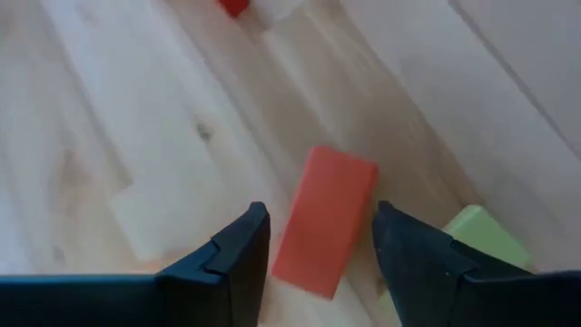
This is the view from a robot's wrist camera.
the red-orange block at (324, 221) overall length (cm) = 6.0
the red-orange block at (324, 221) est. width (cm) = 3.0
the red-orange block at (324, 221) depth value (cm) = 12.3
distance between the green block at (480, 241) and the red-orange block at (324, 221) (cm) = 6.8
